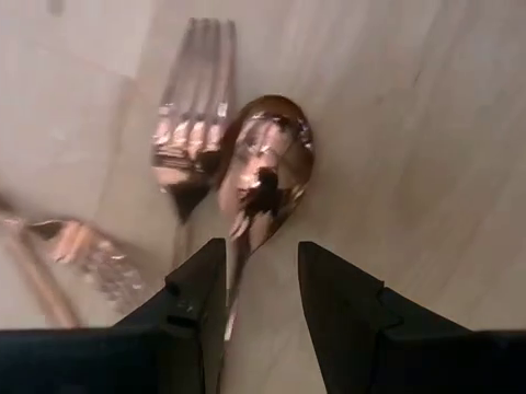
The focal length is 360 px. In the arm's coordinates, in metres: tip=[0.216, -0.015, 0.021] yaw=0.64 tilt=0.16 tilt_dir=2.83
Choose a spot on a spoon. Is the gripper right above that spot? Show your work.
Spoon: at (264, 164)
Spot straight below the gripper: (265, 232)
Offset right in the picture ≈ -0.001 m
Offset up in the picture ≈ 0.027 m
Picture right, in the arm's axes = (cos(yaw), sin(yaw)) = (cos(0.64), sin(0.64)) = (0.802, 0.597)
Picture up, in the arm's axes = (-sin(yaw), cos(yaw)) = (-0.597, 0.802)
Move = offset right × picture right + offset up × picture up = -0.001 × (0.802, 0.597) + 0.027 × (-0.597, 0.802) = (-0.017, 0.021) m
Target = tip + move = (0.216, -0.015) + (-0.017, 0.021) = (0.199, 0.006) m
Length of the move = √((-0.017)² + 0.021²) = 0.027 m
Lined up (within 0.02 m)? 0.027 ≥ 0.02, so no
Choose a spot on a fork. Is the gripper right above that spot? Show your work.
Fork: at (196, 120)
Spot straight below the gripper: (265, 232)
Offset right in the picture ≈ -0.028 m
Offset up in the picture ≈ 0.043 m
Picture right, in the arm's axes = (cos(yaw), sin(yaw)) = (cos(0.64), sin(0.64)) = (0.802, 0.597)
Picture up, in the arm's axes = (-sin(yaw), cos(yaw)) = (-0.597, 0.802)
Move = offset right × picture right + offset up × picture up = -0.028 × (0.802, 0.597) + 0.043 × (-0.597, 0.802) = (-0.048, 0.018) m
Target = tip + move = (0.216, -0.015) + (-0.048, 0.018) = (0.168, 0.003) m
Length of the move = √((-0.048)² + 0.018²) = 0.051 m
Lined up (within 0.02 m)? 0.051 ≥ 0.02, so no
